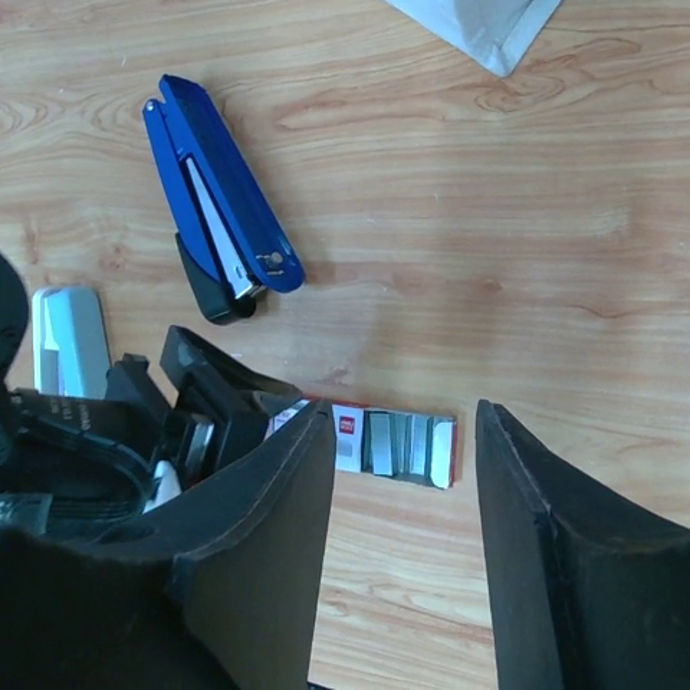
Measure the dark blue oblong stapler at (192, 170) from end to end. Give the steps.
Physical span ≈ 13.9 cm
Opposite edges: (157, 99), (256, 298)
Span in the image = √((256 - 157)² + (298 - 99)²) = 222 px
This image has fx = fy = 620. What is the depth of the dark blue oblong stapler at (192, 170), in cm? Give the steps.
Distance = focal length · physical span / span in the image = 620 · 13.9 / 222 = 38.8 cm
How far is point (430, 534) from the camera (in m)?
0.36
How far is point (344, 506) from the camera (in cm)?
37.9
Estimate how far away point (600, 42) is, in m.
0.30
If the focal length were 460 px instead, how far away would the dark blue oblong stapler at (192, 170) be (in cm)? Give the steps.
Distance = focal length · physical span / span in the image = 460 · 13.9 / 222 = 28.8 cm
